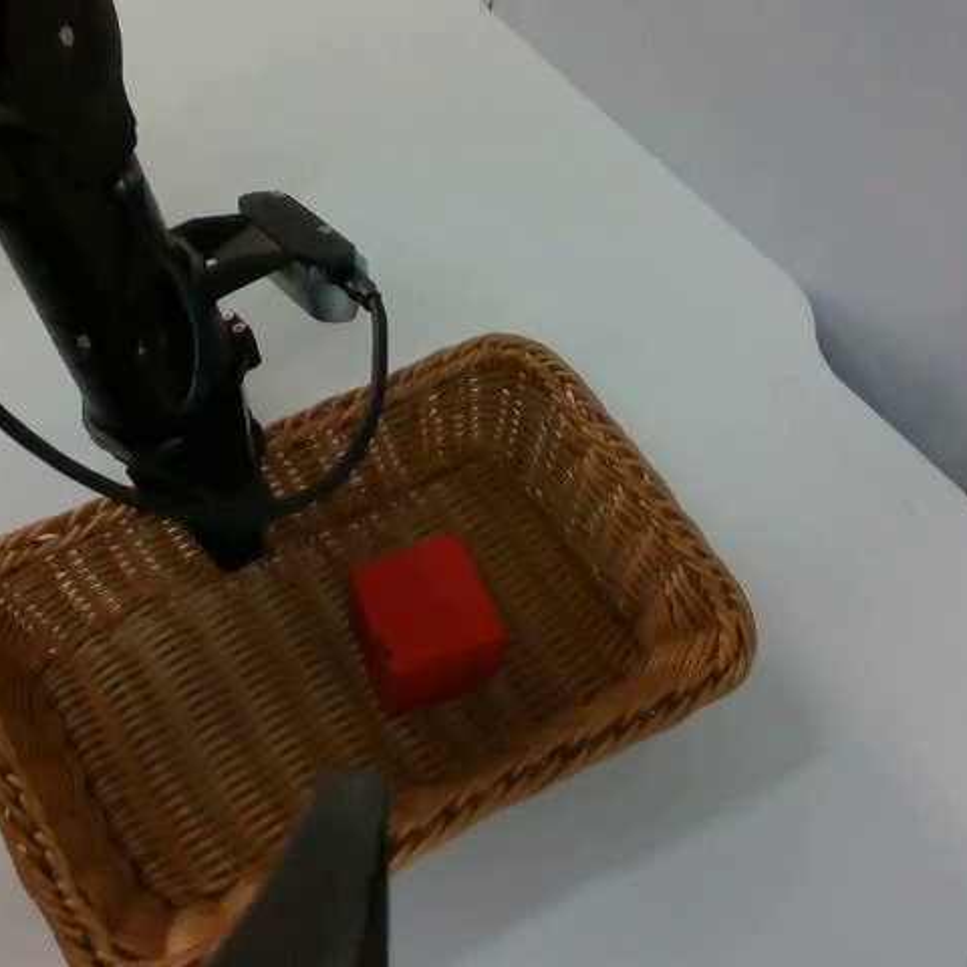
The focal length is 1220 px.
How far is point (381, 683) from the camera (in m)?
0.497
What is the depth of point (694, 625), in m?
0.512
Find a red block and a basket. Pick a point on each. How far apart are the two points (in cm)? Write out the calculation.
Red block: pixel (428, 623), depth ≈ 47.9 cm
Basket: pixel (154, 704), depth ≈ 51.1 cm
Difference across the image ≈ 11.8 cm
Depth difference = 51.1 - 47.9 = 3.2 cm
Distance = sqrt(difference across the image^2 + depth difference^2) = sqrt(11.8^2 + 3.2^2) = 12.2 cm
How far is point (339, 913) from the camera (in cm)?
8.5
